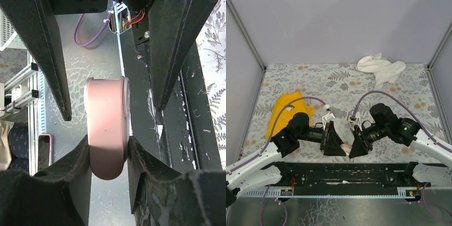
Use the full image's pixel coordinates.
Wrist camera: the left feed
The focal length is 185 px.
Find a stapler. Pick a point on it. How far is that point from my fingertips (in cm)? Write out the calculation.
Where the fingertips would meet: at (110, 138), depth ≈ 14.9 cm
Stapler: at (106, 132), depth ≈ 11.2 cm
Ahead = object depth - fingertip depth = 11.2 - 14.9 = -3.7 cm
Right of the fingertips ≈ -0.2 cm
Down from the fingertips ≈ -0.8 cm
Distance = √(ahead² + right² + down²) = √((-3.7)² + (-0.2)² + (-0.8)²) = 3.8 cm
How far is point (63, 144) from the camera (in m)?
0.56
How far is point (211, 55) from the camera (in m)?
0.32
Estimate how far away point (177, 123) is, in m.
0.35
